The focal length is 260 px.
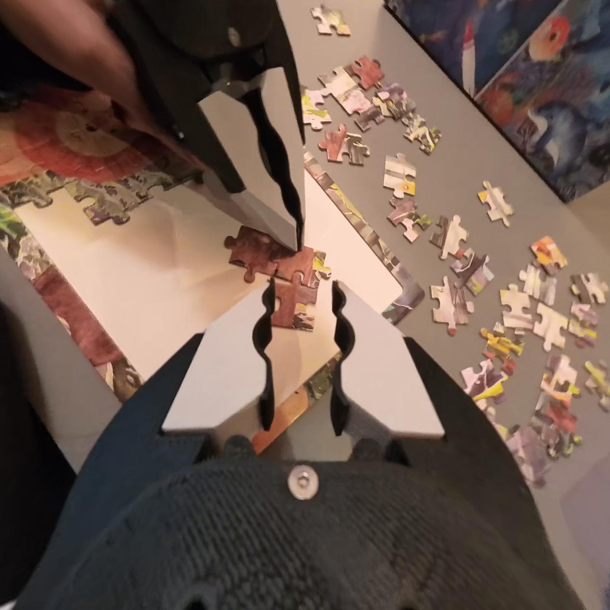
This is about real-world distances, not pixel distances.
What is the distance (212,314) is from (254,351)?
0.101 m

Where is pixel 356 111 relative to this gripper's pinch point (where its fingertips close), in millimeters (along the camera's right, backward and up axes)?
(49, -89, 168)

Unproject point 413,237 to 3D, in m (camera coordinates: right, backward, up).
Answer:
(0.095, -0.224, 0.059)

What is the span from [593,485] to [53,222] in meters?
0.447

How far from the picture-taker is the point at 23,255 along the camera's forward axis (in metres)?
0.157

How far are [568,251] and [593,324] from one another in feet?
0.250

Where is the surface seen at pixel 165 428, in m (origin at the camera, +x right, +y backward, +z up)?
(-0.034, -0.063, -0.030)

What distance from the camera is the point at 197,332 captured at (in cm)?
16.9

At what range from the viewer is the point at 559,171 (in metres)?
0.266

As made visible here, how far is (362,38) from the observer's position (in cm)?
26.6

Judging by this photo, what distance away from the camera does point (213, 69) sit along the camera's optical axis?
114 millimetres

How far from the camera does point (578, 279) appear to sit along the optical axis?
25.6cm

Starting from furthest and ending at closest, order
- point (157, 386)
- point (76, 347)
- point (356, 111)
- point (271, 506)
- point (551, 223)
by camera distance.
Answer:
point (551, 223) → point (356, 111) → point (76, 347) → point (157, 386) → point (271, 506)

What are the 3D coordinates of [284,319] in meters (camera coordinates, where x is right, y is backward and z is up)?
(-0.015, -0.184, -0.010)

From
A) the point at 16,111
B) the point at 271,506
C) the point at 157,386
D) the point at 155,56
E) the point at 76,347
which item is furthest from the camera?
the point at 16,111

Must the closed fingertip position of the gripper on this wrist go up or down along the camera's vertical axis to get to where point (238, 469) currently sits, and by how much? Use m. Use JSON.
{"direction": "down", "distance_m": 0.048}

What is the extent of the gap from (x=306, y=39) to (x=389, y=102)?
0.100 m

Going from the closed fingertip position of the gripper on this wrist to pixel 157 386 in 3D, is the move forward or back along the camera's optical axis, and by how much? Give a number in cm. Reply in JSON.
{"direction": "back", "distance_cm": 7.9}

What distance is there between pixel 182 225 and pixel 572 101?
36.5cm

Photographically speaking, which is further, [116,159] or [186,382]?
[116,159]

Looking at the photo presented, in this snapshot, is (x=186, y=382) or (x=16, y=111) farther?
(x=16, y=111)

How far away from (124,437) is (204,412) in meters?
0.018

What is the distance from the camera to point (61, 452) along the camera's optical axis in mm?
142

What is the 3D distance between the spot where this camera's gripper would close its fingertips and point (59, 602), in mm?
134

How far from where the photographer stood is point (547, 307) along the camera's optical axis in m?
0.241

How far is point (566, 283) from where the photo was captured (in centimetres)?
25.2

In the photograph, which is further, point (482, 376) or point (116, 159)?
point (482, 376)
